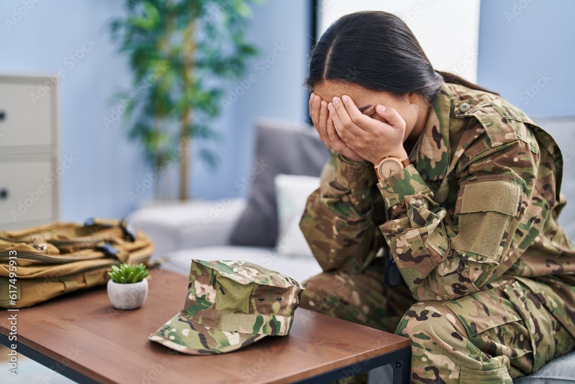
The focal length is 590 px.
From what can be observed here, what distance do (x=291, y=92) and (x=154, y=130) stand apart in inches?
31.1

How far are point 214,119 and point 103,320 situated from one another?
2466 millimetres

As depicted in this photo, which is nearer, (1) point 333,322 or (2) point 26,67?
(1) point 333,322

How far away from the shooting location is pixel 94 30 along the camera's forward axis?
10.1 feet

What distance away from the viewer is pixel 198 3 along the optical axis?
3010 mm

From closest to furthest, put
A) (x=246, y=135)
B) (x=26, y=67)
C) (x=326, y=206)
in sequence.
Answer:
(x=326, y=206)
(x=26, y=67)
(x=246, y=135)

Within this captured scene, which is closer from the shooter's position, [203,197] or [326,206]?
[326,206]

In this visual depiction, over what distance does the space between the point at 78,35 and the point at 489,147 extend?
2500 millimetres

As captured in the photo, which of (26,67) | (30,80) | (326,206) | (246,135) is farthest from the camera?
(246,135)

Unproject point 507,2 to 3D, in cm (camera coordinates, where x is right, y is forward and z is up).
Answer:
(74, 196, 64)

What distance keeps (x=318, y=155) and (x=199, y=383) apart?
1.51 metres

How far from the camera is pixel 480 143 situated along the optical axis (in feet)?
3.83

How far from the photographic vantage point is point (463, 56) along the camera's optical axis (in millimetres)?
2314

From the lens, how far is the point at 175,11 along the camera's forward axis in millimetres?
3004

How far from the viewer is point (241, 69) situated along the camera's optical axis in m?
3.13

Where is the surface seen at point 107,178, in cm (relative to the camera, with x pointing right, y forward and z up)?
(-100, 326, 7)

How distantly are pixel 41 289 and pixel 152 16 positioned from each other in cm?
205

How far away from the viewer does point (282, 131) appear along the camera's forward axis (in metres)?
2.31

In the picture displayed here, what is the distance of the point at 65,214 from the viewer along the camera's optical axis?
3137 mm

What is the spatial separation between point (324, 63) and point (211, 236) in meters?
1.17

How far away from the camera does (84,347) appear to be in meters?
0.99

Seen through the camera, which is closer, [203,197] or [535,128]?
[535,128]

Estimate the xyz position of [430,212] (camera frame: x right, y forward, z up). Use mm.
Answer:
(278, 1134, -39)
